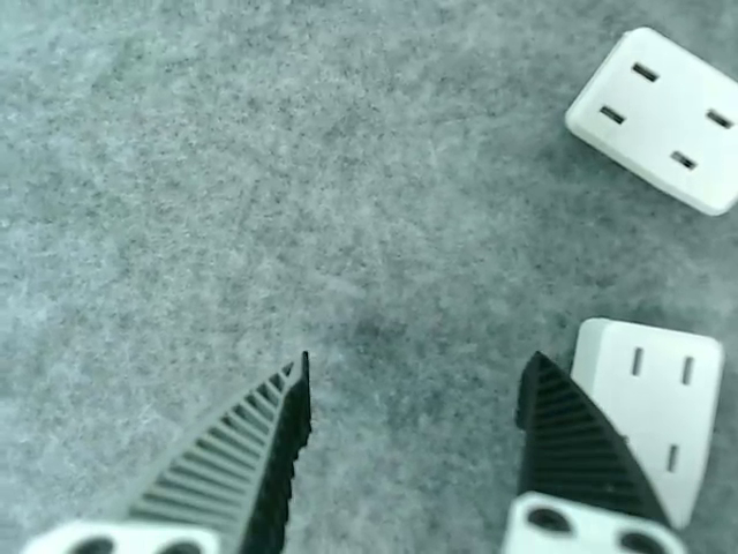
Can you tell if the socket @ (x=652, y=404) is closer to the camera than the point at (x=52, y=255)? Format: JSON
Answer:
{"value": true}
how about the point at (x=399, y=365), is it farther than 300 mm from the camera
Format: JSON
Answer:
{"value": false}
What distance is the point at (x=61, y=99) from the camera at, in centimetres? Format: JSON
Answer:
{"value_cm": 15.9}
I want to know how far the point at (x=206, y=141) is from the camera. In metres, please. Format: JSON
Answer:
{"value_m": 0.158}
